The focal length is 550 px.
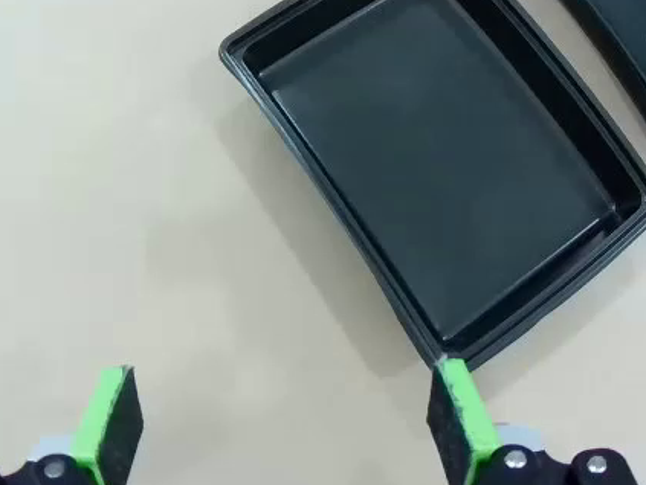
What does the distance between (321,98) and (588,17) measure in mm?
156

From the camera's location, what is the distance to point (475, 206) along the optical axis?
26.2 centimetres

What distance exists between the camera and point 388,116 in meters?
0.27

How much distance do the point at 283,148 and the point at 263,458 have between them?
15.4cm

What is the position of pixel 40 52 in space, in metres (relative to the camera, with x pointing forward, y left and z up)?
(0.285, 0.169, 0.113)

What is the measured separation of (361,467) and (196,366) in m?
0.09

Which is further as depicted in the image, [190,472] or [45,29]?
[45,29]

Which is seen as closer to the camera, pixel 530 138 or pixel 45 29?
pixel 530 138

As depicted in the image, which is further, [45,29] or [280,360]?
[45,29]

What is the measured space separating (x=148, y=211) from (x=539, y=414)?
0.22 m

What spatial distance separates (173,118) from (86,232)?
0.251 feet

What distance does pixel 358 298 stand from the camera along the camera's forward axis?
0.857ft

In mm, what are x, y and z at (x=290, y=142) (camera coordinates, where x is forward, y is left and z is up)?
(240, 14, 44)

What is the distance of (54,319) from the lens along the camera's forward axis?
26.6cm

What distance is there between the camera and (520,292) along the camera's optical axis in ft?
0.83

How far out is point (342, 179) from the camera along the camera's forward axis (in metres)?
0.27

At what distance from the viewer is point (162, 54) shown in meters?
0.28

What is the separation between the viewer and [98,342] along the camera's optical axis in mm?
264

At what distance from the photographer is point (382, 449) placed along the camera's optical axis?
9.94 inches

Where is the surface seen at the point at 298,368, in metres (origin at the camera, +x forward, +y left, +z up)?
(0.259, 0.011, -0.060)

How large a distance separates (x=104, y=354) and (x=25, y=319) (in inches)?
2.05
